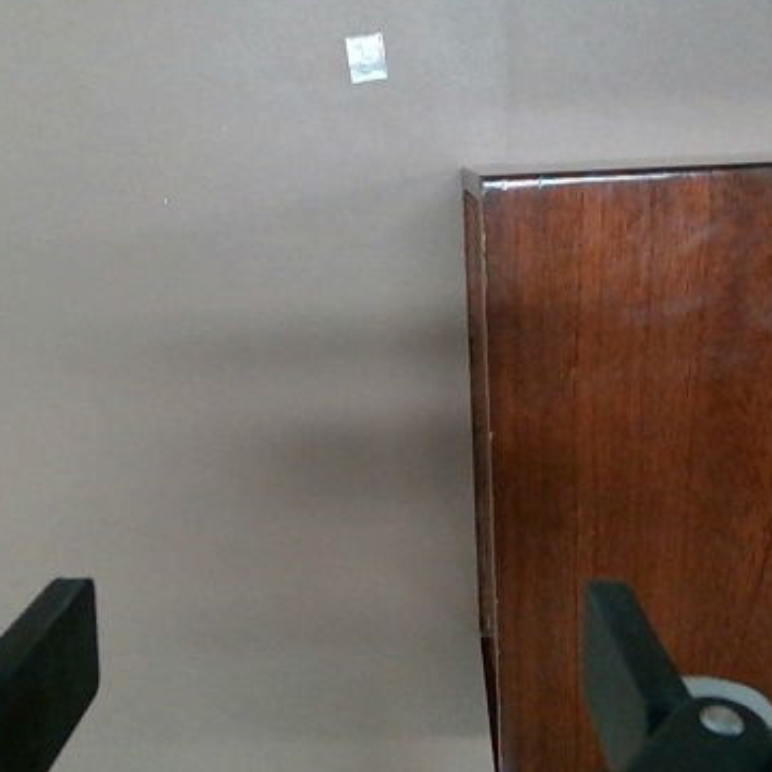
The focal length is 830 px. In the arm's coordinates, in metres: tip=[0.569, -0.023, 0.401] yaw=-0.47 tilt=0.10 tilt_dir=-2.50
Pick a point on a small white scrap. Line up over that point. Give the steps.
Small white scrap: pixel (366, 52)
Going straight down, the gripper lands at: (405, 272)
Gap right in the image ≈ -0.023 m
Gap up in the image ≈ 0.144 m
Image right, in the arm's axes = (cos(yaw), sin(yaw)) = (cos(-0.47), sin(-0.47)) = (0.892, -0.453)
Image up, in the arm's axes = (-sin(yaw), cos(yaw)) = (0.453, 0.892)
Move = gap right * image right + gap up * image up = -0.023 * (0.892, -0.453) + 0.144 * (0.453, 0.892) = (0.045, 0.139) m
New position = tip + move = (0.569, -0.023) + (0.045, 0.139) = (0.614, 0.116) m
Length of the move = sqrt(0.045^2 + 0.139^2) = 0.146 m
Lined up before the move (within 0.02 m)? 0.146 >= 0.02, so no
